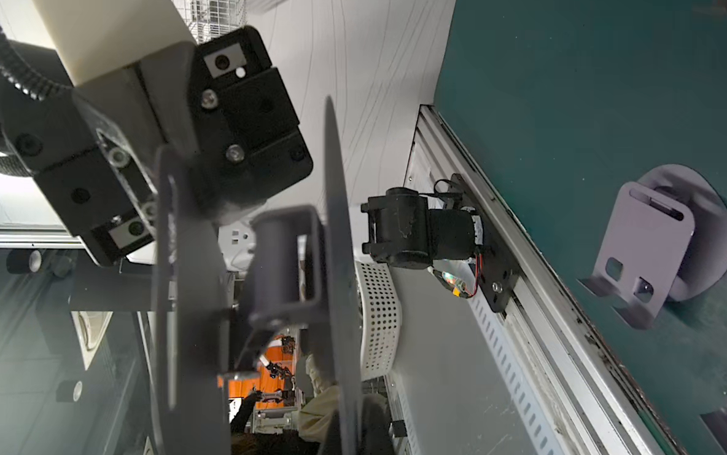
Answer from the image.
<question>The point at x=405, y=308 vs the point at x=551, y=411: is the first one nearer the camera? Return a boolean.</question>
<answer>False</answer>
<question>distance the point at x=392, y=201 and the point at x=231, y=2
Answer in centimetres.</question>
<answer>37.6 cm</answer>
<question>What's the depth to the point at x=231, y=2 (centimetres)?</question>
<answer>Depth: 58.4 cm.</answer>
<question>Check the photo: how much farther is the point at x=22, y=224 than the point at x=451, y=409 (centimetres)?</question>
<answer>Looks like 13.8 cm.</answer>
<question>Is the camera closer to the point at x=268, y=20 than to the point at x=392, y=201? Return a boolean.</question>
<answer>False</answer>
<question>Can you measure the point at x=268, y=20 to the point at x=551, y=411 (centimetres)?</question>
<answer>Just about 60.8 cm.</answer>
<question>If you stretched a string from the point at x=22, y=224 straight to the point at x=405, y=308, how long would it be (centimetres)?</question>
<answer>Roughly 74.5 cm.</answer>
